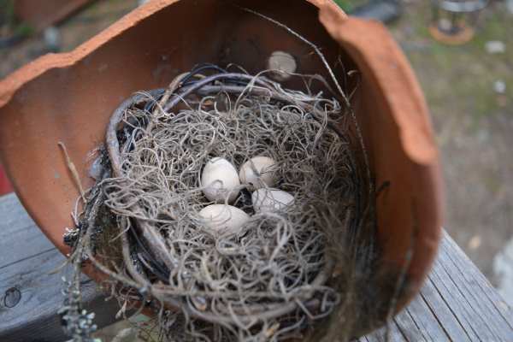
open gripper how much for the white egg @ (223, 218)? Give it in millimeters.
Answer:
16 millimeters
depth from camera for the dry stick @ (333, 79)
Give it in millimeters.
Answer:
Maybe 414 millimeters.
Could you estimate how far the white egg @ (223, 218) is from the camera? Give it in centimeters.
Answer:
Estimated at 39.3 centimeters.
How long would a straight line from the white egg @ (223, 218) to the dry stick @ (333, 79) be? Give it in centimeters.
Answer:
Roughly 9.9 centimeters in a straight line.
